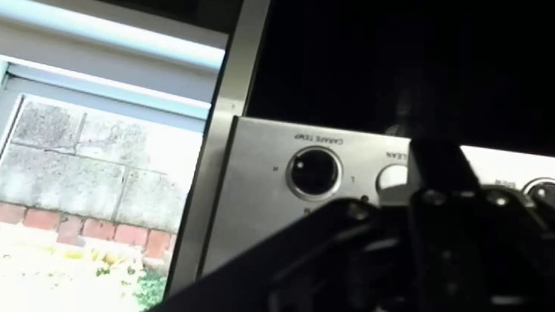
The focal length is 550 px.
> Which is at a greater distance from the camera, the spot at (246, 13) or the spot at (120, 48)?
The spot at (120, 48)
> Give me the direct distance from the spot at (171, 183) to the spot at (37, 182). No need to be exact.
127 millimeters
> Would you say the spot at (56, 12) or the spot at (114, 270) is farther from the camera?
The spot at (114, 270)
